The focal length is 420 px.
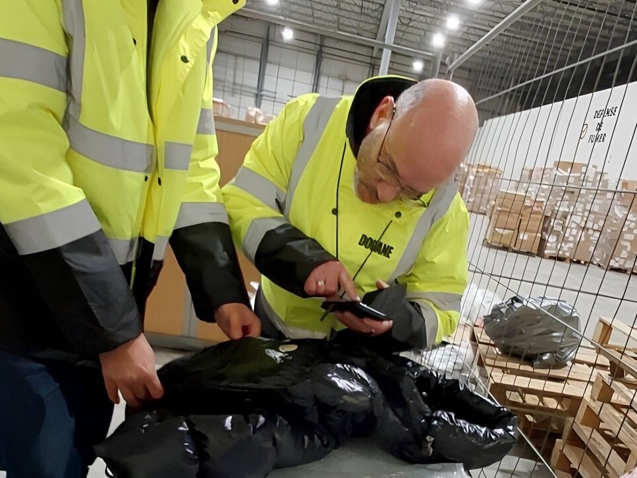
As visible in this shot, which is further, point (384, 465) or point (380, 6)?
point (380, 6)

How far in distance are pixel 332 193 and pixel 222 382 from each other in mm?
517

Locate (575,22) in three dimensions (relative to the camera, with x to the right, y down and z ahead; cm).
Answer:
(116, -98, 187)

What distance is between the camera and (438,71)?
7.33 feet

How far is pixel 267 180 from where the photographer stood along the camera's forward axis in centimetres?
108

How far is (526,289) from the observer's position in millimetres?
4475

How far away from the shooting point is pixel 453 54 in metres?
2.61

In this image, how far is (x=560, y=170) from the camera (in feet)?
8.11

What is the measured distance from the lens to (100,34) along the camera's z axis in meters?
0.62

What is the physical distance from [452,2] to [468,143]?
2.73 m

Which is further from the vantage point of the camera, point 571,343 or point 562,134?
point 562,134

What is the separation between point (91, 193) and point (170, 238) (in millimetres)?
274

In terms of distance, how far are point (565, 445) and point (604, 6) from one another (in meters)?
2.02

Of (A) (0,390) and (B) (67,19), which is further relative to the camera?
(A) (0,390)

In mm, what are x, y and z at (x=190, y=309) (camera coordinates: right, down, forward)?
(-757, 416, 2496)

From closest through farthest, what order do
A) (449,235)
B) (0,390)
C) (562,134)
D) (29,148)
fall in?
(29,148) → (0,390) → (449,235) → (562,134)

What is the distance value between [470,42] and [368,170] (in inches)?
356

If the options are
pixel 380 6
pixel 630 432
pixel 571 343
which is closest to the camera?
pixel 630 432

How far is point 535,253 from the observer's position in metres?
2.93

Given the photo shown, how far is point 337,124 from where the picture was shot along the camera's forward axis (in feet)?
3.47

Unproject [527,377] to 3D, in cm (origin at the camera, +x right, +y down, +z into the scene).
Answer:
(114, 75, 225)

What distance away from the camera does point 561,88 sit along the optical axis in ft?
5.76

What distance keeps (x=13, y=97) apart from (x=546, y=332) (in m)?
2.43
